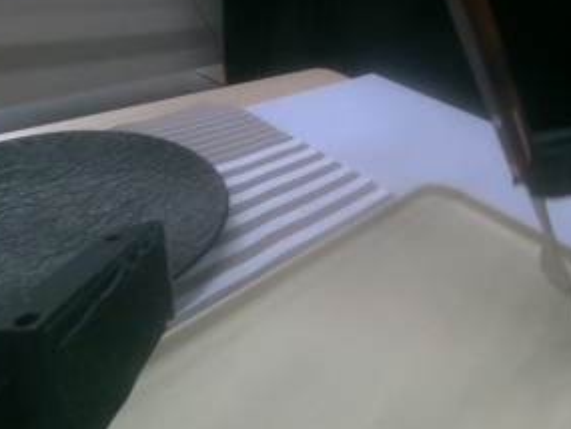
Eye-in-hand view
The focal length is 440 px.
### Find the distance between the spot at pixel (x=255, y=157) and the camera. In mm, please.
418 mm

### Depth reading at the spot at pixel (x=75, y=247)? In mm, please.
294 mm

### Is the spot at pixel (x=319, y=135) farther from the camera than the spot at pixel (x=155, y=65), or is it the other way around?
the spot at pixel (x=155, y=65)

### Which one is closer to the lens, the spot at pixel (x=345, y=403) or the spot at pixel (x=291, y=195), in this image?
the spot at pixel (x=345, y=403)

